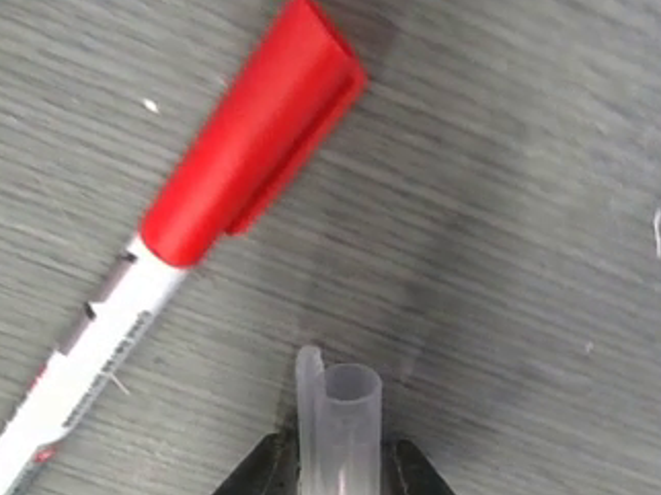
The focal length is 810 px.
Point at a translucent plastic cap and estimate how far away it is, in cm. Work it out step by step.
Pixel: (339, 399)
Endpoints: (300, 453), (378, 453)
Size in the image = 378 - 300 = 78 px
Physical size ≈ 1.4 cm
Depth = focal length × physical size / size in the image = 810 × 1.4 / 78 = 14.5 cm
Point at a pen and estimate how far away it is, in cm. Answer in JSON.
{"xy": [302, 79], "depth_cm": 10.2}
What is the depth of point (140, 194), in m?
0.124
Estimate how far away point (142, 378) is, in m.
0.145
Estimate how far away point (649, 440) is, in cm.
14.5
